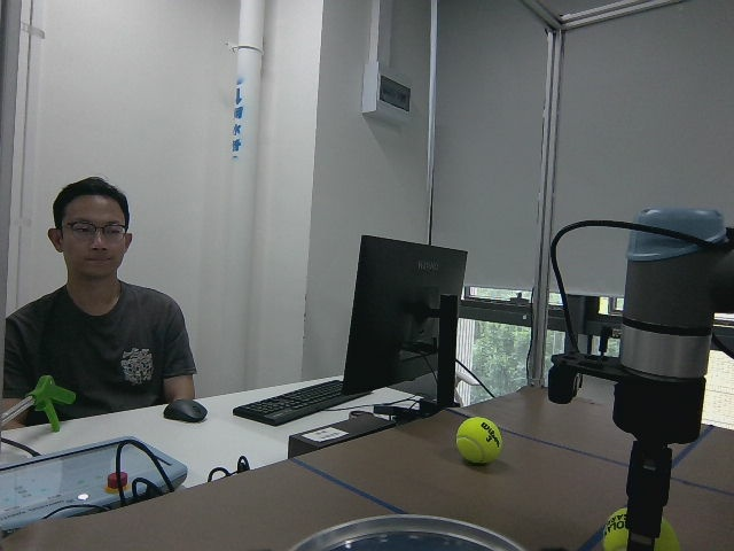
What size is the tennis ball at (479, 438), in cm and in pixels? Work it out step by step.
Real size: about 6.7 cm
Edges: (479, 417), (479, 463)
Size in the image = 463 - 417 = 46 px
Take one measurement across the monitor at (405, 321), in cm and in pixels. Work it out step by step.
Real size: about 31.5 cm
Edges: (398, 383), (416, 244)
Size in the image = sqrt((416 - 398)^2 + (383 - 244)^2) = 140 px
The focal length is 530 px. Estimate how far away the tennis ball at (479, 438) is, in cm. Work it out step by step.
Distance = focal length * real size / size in the image = 530 * 6.7 / 46 = 77.2 cm
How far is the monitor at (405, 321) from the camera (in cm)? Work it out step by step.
Distance = focal length * real size / size in the image = 530 * 31.5 / 140 = 119.2 cm
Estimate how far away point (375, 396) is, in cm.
155.9
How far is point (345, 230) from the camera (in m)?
2.58
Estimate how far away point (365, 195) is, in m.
2.68
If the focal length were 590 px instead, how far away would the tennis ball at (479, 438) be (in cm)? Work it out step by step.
Distance = focal length * real size / size in the image = 590 * 6.7 / 46 = 85.9 cm
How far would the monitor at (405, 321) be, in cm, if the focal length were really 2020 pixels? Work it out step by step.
Distance = focal length * real size / size in the image = 2020 * 31.5 / 140 = 454.5 cm
